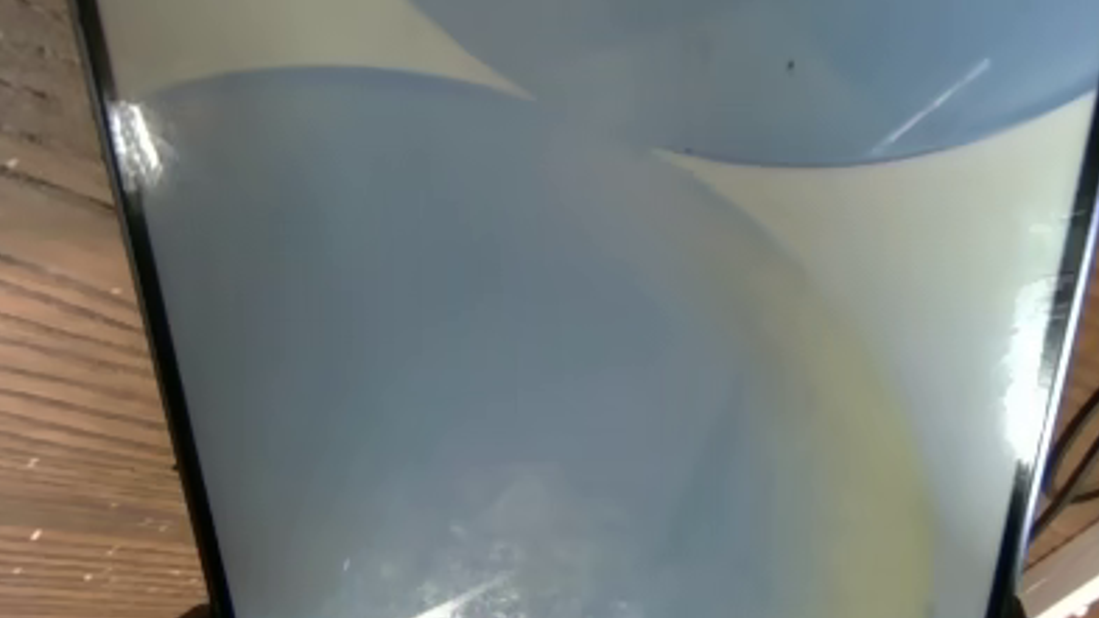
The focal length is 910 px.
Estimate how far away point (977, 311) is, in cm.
7.0
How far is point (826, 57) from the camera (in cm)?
6.2
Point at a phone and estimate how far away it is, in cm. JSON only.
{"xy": [611, 121], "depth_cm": 6.4}
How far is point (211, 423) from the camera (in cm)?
7.5
